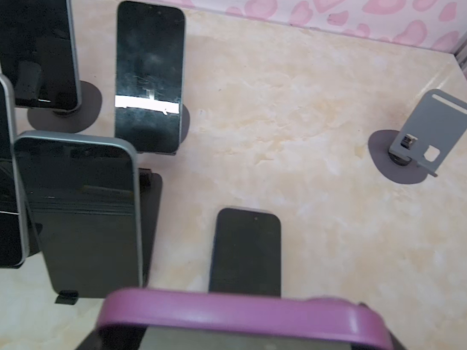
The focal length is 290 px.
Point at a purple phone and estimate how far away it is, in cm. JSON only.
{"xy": [242, 322], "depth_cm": 6.3}
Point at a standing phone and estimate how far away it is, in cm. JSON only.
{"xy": [81, 211], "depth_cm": 19.6}
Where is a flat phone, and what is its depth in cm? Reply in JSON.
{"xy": [244, 251], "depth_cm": 29.4}
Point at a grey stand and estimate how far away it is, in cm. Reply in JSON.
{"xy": [433, 132], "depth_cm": 33.6}
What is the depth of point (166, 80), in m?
0.310
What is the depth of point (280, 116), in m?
0.406
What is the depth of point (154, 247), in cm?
29.2
